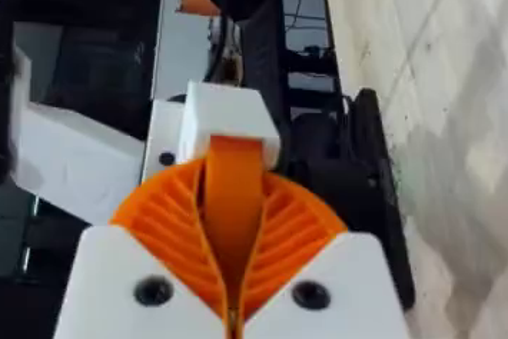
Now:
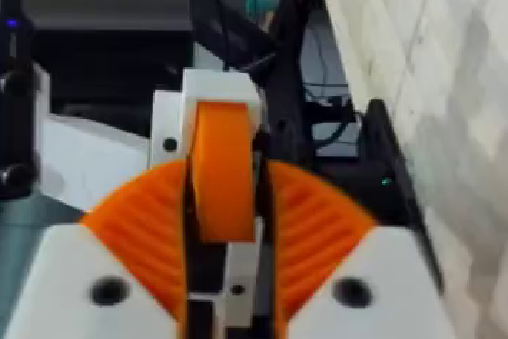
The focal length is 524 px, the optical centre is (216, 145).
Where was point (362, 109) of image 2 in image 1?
[351, 95]
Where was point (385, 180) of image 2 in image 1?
[370, 181]
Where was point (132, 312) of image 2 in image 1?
on the gripper
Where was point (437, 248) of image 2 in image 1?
[412, 260]
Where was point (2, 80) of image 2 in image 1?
out of view
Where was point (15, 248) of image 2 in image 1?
out of view
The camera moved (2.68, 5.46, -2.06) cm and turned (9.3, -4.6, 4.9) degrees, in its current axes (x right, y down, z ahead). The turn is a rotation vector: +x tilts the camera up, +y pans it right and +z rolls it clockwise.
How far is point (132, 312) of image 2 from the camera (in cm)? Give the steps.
Match in image 1: it moves with the camera, so can't triangulate
Estimated depth ≈ 10.9 cm
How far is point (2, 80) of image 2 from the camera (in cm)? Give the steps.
Match in image 1: out of view, so can't triangulate
Estimated depth ≈ 33.5 cm
